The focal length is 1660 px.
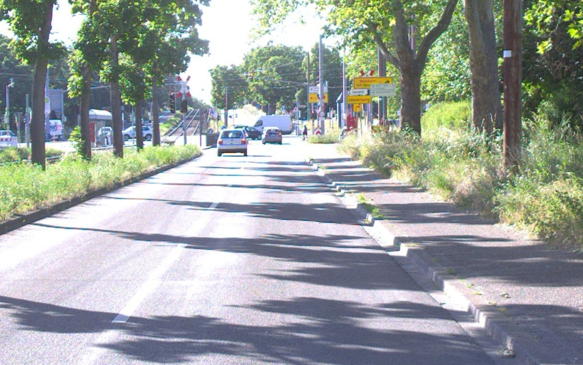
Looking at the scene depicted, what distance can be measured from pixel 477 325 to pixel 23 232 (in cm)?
1176

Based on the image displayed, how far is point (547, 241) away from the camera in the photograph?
19.6 metres

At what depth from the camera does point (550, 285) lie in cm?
1466

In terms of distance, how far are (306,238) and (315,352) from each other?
11.3 meters

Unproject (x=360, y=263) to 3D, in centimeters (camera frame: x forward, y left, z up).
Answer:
(1835, -77, -89)

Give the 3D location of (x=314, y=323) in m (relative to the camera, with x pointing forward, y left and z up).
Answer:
(12.70, -0.18, -1.07)

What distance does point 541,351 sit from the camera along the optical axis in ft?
35.0

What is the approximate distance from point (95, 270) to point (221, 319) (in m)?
4.76

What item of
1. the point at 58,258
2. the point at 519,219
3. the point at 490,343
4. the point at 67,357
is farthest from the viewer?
the point at 519,219

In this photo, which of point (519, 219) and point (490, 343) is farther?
point (519, 219)

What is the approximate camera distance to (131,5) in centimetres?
4636

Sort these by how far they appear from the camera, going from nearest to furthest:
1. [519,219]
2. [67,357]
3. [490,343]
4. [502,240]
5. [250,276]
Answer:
[67,357] < [490,343] < [250,276] < [502,240] < [519,219]

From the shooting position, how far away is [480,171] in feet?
102

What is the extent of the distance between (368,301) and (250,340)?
9.21 ft

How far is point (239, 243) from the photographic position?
21.2 m

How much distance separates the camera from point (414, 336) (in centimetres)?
1202

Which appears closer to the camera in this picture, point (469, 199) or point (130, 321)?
point (130, 321)

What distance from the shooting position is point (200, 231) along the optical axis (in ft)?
77.7

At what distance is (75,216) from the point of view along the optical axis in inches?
1078

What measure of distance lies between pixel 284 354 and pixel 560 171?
14.8m

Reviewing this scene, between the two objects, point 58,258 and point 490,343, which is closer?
point 490,343

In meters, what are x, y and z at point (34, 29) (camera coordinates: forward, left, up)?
(37.54, 5.83, 3.43)

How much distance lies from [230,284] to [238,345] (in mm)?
4207
